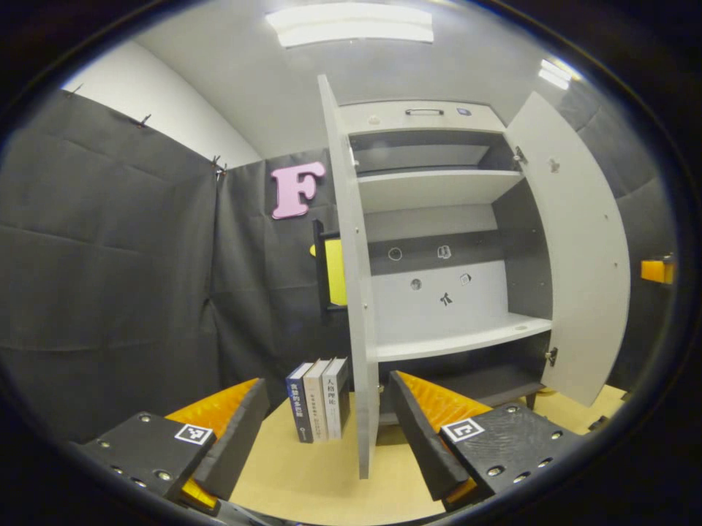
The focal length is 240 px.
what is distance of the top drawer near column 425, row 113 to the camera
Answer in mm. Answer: 247
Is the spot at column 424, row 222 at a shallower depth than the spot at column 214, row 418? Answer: no
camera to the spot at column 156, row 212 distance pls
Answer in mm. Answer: 311
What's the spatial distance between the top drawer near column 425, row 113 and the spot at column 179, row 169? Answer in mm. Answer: 479
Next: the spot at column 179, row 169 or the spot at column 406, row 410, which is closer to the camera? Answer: spot at column 406, row 410
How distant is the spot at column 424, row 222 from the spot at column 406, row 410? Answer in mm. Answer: 314
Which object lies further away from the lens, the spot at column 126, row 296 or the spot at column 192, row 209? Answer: spot at column 192, row 209
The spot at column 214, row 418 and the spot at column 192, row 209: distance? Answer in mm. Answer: 466
